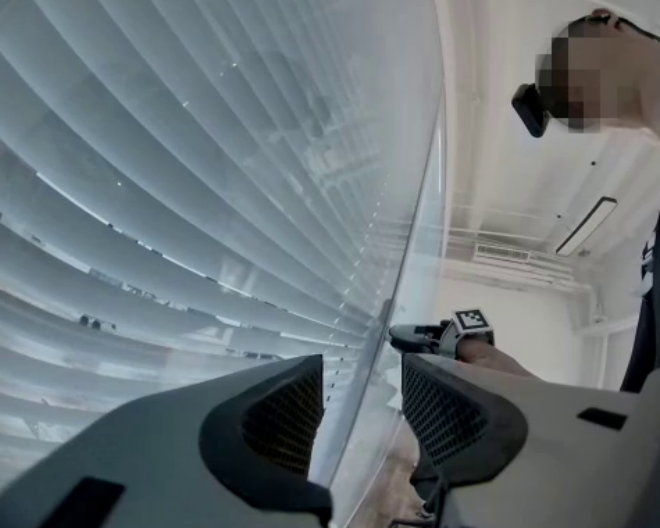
| lens-to-point (359, 106) distance | 231 millimeters |
| viewer distance to point (246, 314) | 166 millimeters |
| point (252, 311) depth estimate | 170 millimeters |
| range to point (545, 264) | 2330 millimeters |
| relative depth point (537, 295) wrt point (193, 211) | 2624 millimeters |
| point (538, 228) depth (from camera) | 2293 millimeters |
| spatial distance point (545, 264) to point (246, 314) | 4085 millimeters |
| measured distance point (537, 295) to point (359, 106) | 4546 millimeters |
